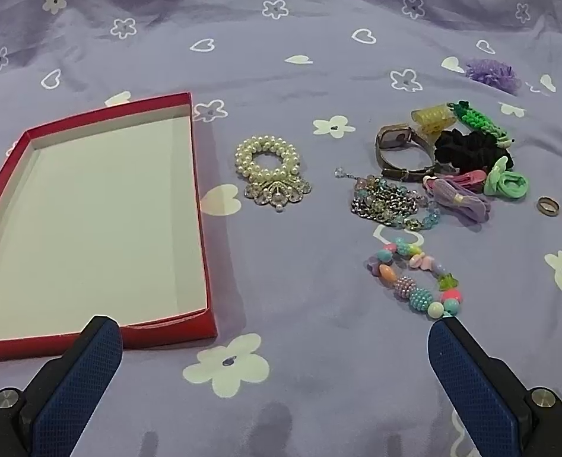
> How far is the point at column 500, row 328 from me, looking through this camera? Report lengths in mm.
184
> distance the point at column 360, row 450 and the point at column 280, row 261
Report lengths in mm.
134
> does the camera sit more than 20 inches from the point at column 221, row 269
nope
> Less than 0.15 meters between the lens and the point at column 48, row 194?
nope
